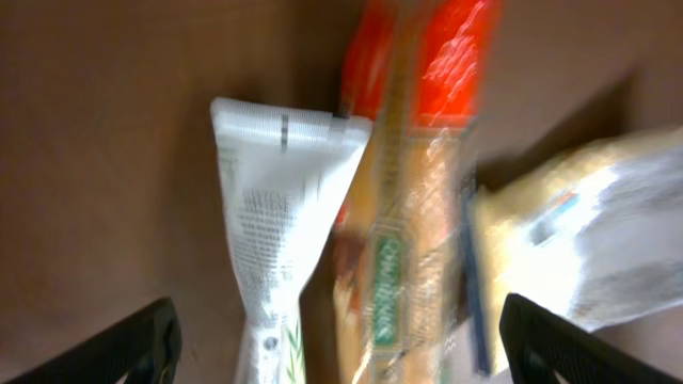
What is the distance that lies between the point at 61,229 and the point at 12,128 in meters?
0.050

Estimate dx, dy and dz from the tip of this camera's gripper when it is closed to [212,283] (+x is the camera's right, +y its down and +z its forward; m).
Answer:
(-0.072, 0.017, 0.099)

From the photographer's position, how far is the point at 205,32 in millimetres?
163

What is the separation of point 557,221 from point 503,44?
0.376 ft

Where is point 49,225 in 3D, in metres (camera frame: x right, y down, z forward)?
(-0.142, 0.016, 0.165)

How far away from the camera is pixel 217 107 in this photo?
17.1cm

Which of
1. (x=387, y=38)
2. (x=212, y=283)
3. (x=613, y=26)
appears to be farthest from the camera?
(x=613, y=26)

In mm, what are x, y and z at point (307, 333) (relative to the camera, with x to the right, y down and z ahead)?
(-22, 86, 212)

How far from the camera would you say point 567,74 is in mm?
224

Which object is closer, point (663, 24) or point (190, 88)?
point (190, 88)

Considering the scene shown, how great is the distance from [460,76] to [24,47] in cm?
18.4

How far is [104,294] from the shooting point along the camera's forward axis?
0.180m

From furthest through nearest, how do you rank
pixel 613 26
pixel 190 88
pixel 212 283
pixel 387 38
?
pixel 613 26 > pixel 212 283 > pixel 190 88 > pixel 387 38

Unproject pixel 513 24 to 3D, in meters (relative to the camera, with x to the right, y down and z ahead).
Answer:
(0.102, -0.101, 0.205)

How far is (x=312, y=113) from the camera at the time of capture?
18.5cm

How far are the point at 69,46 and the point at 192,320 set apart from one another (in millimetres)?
148

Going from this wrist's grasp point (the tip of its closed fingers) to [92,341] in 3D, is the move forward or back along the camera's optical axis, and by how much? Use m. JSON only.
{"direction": "back", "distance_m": 0.024}

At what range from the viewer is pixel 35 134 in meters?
0.155

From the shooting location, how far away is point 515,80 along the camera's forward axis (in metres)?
0.215

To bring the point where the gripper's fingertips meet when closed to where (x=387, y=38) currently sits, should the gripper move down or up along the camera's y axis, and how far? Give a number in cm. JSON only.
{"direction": "up", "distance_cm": 9.8}

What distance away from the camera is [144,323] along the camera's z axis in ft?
0.274

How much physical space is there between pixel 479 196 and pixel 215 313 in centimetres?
17.7

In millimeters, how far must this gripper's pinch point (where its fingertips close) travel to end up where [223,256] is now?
117

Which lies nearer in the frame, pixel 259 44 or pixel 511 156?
pixel 259 44

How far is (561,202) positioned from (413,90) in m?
0.140

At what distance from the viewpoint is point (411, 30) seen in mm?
138

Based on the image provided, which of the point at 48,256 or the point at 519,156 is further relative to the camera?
the point at 519,156
